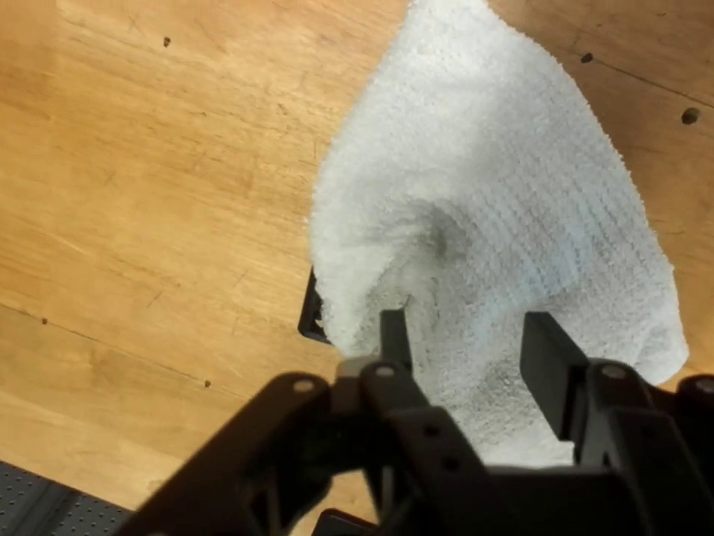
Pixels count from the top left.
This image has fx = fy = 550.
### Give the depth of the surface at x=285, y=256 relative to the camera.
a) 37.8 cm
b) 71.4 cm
a) 37.8 cm

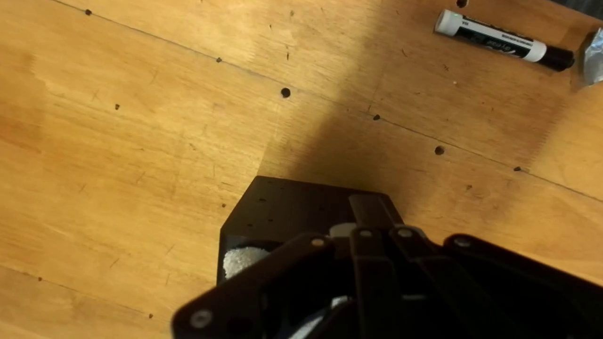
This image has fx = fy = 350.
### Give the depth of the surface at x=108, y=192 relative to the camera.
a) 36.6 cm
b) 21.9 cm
a) 36.6 cm

